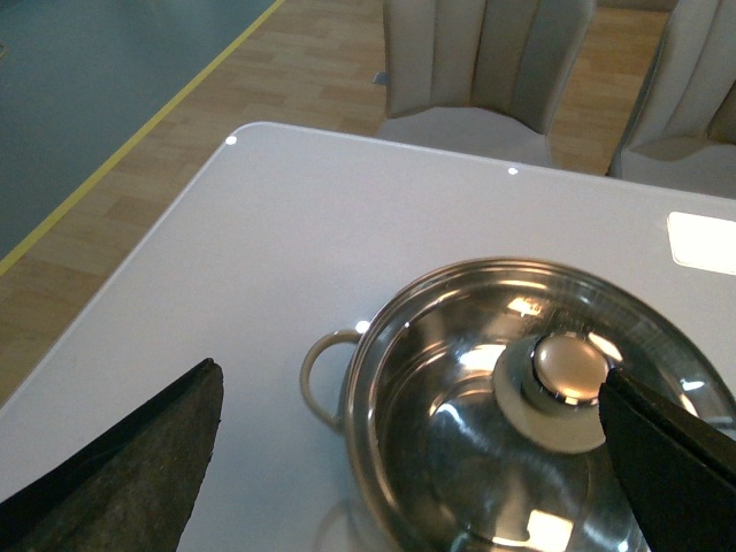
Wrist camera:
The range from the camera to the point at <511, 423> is 24.6 cm.
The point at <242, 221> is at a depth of 60.5 cm.
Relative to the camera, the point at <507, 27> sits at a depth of 110.6 cm.
